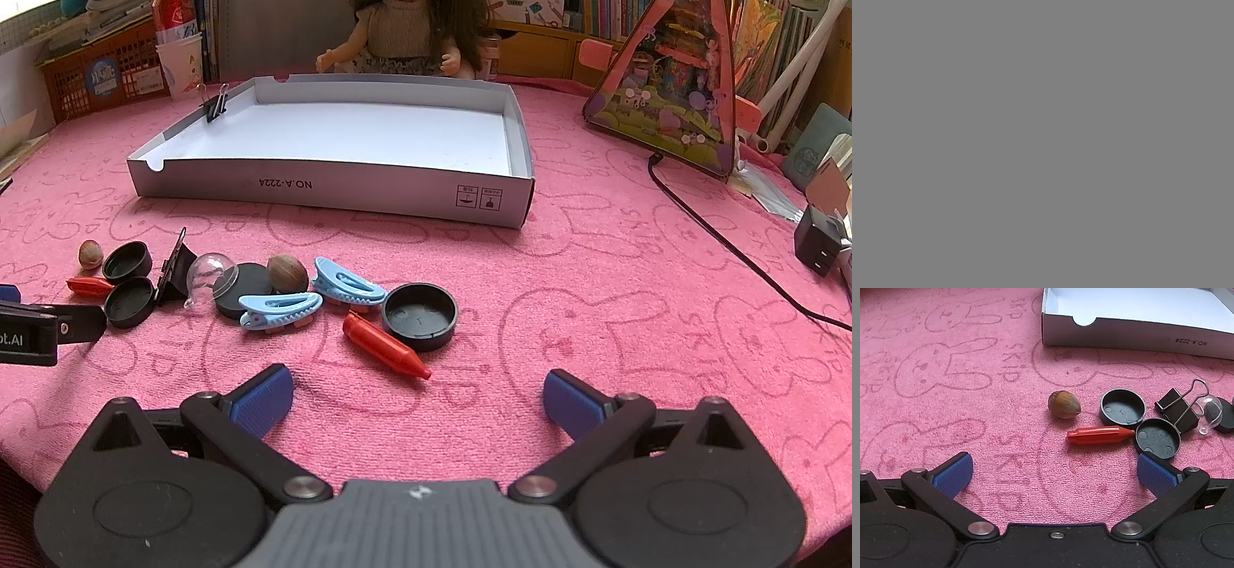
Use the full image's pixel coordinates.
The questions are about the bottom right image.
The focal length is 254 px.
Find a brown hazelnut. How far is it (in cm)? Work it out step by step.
Location: (1064, 404)
Edge pixels: (1048, 404), (1080, 404)
Size in the image = 1080 − 1048 = 32 px
True size ≈ 2.3 cm
Distance = focal length × true size / size in the image = 254 × 2.3 / 32 = 18.3 cm
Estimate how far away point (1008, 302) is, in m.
0.31
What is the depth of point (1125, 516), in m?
0.13
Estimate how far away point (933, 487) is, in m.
0.08
